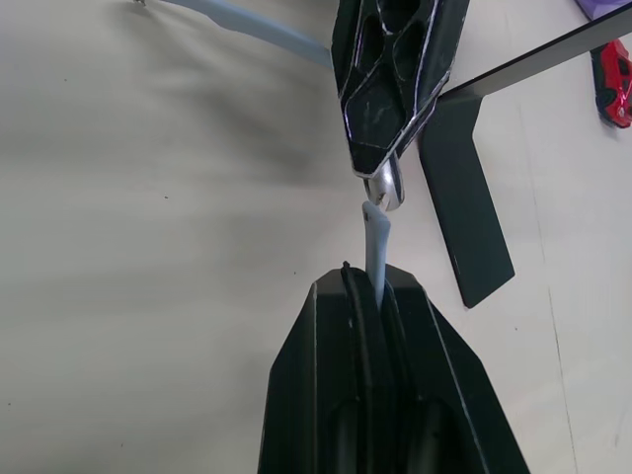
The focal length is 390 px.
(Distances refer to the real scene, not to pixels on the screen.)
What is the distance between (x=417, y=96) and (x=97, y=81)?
10.2cm

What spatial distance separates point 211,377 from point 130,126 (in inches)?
3.42

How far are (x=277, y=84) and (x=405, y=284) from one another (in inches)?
4.45

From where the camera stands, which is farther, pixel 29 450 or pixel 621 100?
pixel 621 100

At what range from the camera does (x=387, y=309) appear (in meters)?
0.073

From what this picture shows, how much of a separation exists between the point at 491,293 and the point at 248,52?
186 mm

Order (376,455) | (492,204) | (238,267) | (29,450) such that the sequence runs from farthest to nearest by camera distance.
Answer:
(492,204) → (238,267) → (29,450) → (376,455)

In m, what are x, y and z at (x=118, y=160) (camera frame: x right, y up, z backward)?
(-0.063, 0.023, -0.122)

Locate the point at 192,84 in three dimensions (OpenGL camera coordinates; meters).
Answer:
(-0.045, 0.054, -0.140)

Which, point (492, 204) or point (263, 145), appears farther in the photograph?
point (492, 204)

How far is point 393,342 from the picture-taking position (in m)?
0.067

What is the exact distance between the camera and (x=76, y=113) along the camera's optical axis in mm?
117

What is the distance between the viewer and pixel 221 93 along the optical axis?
14.6 centimetres

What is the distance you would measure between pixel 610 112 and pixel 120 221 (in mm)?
432

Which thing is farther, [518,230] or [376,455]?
[518,230]

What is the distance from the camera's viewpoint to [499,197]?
0.246m

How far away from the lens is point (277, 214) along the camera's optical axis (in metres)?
0.151

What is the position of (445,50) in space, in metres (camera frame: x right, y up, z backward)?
(0.027, 0.038, -0.079)

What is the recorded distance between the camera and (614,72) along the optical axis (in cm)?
36.3

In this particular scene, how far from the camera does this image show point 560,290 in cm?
27.6

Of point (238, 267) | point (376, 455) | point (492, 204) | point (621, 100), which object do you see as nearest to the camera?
point (376, 455)

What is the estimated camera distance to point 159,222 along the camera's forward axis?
0.415ft

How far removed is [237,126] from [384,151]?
0.267ft
